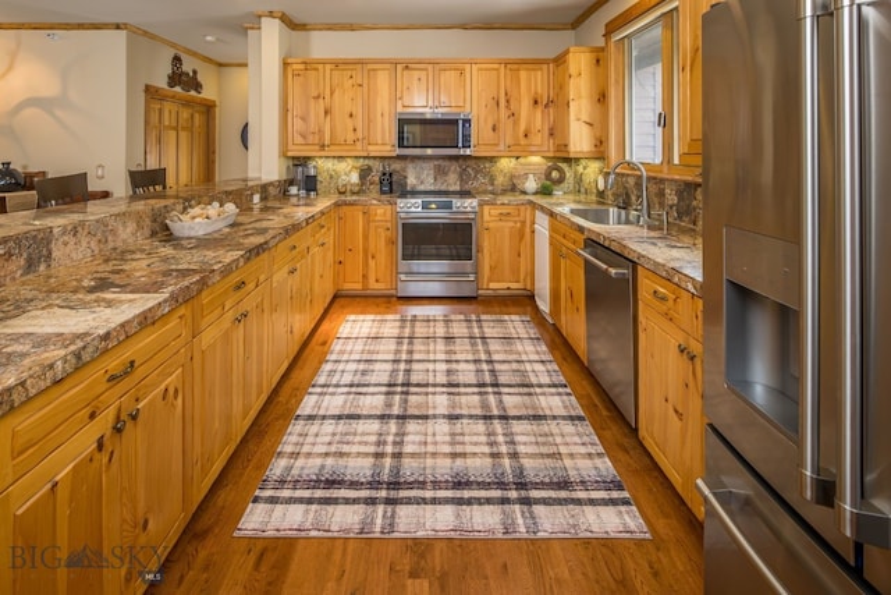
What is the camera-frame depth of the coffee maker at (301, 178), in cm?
668.8
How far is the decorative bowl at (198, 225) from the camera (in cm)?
336.9
